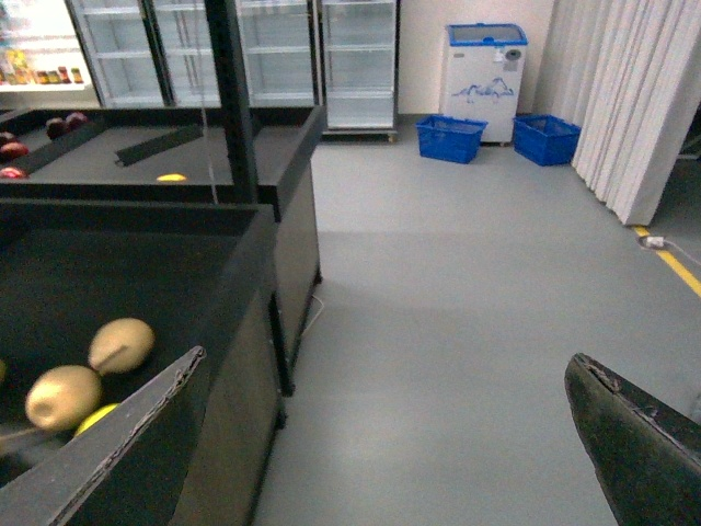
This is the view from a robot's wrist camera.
### Taking 0.042 metres as the threshold, is the spot at <144, 404> beyond it from the camera? Return JSON.
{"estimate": true}

### Taking 0.03 metres as the threshold, is the spot at <44, 498> beyond it from the camera? Return JSON.
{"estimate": true}

### Taking 1.3 metres as the threshold, is the spot at <229, 82> beyond it from the camera? Return JSON.
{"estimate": false}

### Taking 0.07 metres as the threshold, is the spot at <204, 355> beyond it from the camera? Return JSON.
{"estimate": true}

### Taking 0.1 metres as the threshold, is the spot at <154, 386> beyond it from the camera? Return JSON.
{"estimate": false}

### Taking 0.06 metres as the threshold, is the spot at <627, 487> beyond it from the camera? Return JSON.
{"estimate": true}

### What's the depth of the spot at <670, 446> in this frame (m)? Return JSON.
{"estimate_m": 0.071}

